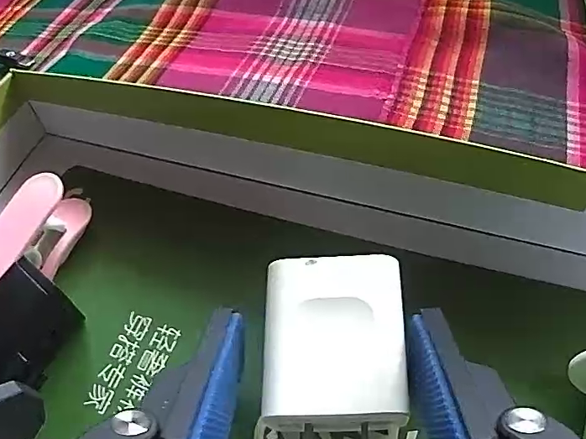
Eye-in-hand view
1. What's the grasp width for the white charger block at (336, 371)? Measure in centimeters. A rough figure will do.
Just about 3 centimeters.
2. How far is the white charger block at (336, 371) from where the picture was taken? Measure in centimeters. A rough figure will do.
11 centimeters or so.
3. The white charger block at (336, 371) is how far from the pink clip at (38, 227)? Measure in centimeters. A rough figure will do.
approx 9 centimeters
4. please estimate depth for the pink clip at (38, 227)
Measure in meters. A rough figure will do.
Depth: 0.13 meters.
